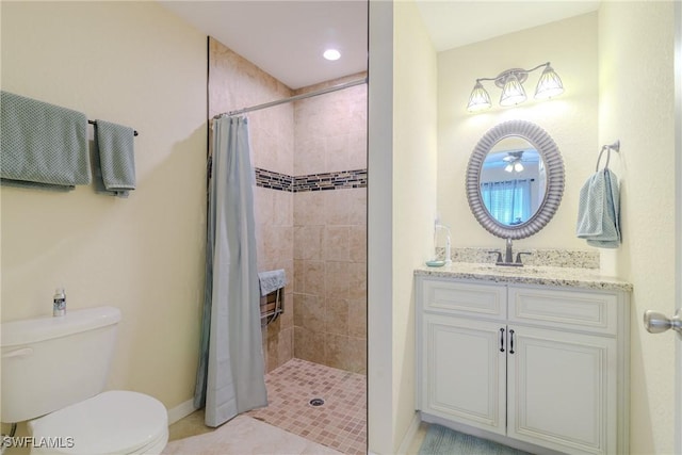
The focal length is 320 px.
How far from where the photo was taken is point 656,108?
3.66 ft

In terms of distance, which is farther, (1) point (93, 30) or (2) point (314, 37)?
(2) point (314, 37)

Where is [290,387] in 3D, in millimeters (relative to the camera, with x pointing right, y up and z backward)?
(-373, -1179, -2373)

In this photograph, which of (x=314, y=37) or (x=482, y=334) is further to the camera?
(x=314, y=37)

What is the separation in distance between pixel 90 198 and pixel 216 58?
123 centimetres

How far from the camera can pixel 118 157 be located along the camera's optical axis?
155 cm

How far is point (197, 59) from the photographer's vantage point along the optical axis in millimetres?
2033

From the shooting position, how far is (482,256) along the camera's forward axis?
7.25 ft

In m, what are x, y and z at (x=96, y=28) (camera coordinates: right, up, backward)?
(-1.18, 0.96, -1.56)

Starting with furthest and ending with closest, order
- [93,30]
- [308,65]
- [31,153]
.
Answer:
[308,65] > [93,30] > [31,153]

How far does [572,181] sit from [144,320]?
2.67 m

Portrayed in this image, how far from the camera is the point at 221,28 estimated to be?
79.6 inches

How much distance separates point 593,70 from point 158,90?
2.57 metres

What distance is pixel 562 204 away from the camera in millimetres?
2031

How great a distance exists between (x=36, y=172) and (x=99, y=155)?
0.88ft

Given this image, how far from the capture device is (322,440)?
69.9 inches

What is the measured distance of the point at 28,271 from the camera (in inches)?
52.9

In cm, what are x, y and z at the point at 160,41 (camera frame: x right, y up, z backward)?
(-103, 106, -183)

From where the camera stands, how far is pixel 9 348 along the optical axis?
45.9 inches

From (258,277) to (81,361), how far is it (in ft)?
3.33

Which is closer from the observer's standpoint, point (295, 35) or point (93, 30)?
point (93, 30)

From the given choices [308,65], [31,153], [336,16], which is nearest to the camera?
[31,153]

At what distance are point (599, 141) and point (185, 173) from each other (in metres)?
2.51
